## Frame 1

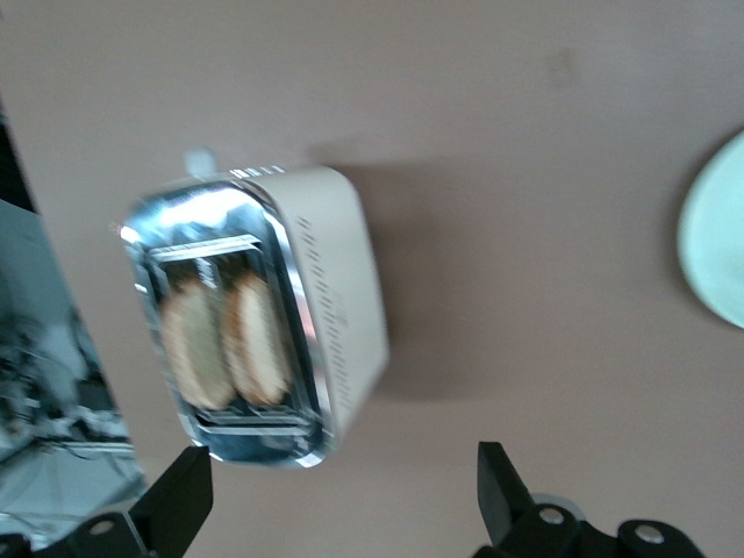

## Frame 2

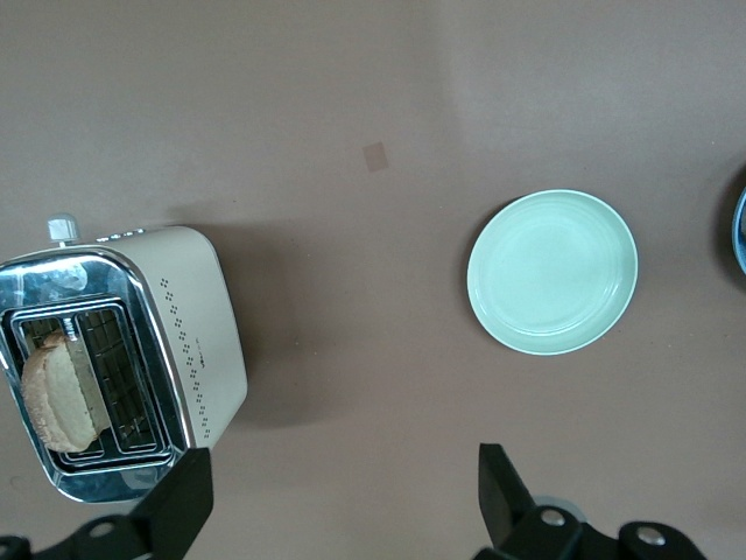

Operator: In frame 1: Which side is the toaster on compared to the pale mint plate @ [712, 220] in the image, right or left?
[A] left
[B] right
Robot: A
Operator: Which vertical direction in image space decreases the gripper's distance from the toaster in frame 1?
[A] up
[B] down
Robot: A
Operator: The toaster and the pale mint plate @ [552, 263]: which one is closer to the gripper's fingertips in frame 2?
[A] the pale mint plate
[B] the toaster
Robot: B
